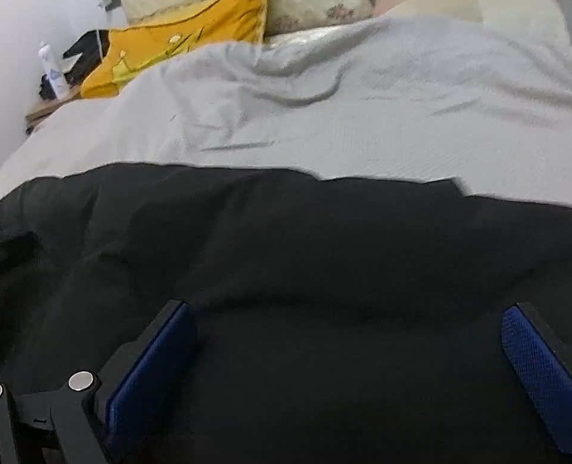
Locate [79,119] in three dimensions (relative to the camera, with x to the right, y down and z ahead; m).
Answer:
(-0.499, -0.246, 0.745)

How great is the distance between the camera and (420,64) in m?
0.448

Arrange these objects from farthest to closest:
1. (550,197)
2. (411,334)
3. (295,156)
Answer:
(295,156), (550,197), (411,334)

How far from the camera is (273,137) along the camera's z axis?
1.538ft

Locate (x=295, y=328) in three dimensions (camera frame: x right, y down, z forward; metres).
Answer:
(0.003, 0.033, 0.122)

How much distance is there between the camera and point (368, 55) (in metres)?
0.483

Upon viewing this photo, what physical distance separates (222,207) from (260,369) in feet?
0.220

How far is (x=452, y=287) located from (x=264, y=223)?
73mm

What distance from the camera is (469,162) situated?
0.337 m

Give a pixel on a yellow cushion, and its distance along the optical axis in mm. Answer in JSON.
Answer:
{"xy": [192, 33], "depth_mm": 794}

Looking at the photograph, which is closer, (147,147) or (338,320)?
(338,320)

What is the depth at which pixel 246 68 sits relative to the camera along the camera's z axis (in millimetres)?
522

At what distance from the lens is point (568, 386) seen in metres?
0.061

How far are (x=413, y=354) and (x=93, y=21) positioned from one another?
1.699 meters

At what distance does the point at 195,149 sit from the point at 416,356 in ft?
1.435

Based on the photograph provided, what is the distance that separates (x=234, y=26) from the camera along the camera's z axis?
0.791 m

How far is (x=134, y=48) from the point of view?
91.4cm

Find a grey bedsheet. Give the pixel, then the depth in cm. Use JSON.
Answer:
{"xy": [408, 110], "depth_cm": 42.9}

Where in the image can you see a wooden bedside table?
(43, 113)

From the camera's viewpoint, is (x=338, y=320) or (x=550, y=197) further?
(x=550, y=197)

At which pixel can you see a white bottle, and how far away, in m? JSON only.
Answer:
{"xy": [51, 72], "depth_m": 0.983}
